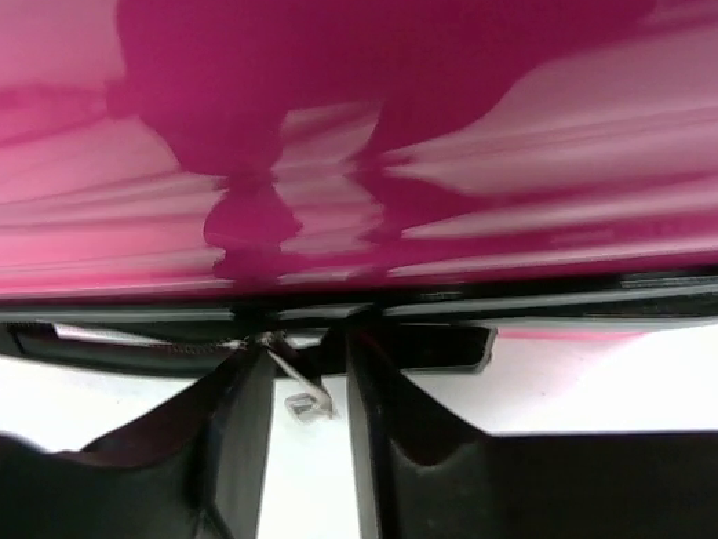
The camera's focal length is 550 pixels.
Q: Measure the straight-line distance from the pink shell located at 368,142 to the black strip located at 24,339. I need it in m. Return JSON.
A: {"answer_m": 0.163}
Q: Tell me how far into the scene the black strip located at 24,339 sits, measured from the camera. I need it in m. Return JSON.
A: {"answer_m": 0.179}
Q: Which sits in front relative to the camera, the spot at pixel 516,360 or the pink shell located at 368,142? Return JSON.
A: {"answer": "pink shell located at 368,142"}
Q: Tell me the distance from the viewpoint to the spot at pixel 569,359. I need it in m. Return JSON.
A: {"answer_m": 0.213}
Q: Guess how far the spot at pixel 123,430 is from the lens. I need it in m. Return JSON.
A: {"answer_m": 0.081}
